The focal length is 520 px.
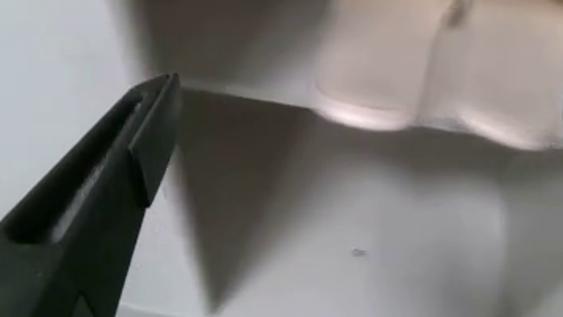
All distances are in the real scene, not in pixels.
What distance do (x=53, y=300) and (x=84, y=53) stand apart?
0.178m

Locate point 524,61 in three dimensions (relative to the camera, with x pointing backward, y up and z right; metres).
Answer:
(-0.319, 0.064, 0.159)

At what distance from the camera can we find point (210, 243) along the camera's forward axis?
51.5 centimetres

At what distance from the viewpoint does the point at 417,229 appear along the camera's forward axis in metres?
0.516

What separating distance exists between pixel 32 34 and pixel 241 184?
335 mm

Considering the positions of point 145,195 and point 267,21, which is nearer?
point 145,195

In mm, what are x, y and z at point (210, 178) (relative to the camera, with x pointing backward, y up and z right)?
(-556, -20, -74)

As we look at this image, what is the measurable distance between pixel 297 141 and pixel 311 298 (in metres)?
0.175

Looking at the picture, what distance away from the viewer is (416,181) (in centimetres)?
54.6

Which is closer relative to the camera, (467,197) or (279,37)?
(279,37)

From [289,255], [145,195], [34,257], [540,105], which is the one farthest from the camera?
[289,255]

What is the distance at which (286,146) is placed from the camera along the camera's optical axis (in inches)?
22.60

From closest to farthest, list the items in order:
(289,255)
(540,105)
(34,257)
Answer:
(34,257), (540,105), (289,255)

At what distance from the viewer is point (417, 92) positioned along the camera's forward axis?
0.306 meters

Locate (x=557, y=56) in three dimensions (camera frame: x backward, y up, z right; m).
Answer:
(-0.321, 0.068, 0.184)

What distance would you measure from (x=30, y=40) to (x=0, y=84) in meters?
0.043

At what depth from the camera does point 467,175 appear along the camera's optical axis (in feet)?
1.792

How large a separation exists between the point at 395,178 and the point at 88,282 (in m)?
0.487

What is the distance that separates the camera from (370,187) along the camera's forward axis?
21.43 inches

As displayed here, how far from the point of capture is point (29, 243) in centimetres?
8.3

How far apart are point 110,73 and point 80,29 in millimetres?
24

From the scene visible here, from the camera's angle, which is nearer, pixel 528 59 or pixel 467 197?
pixel 528 59

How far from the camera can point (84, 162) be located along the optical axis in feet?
0.315
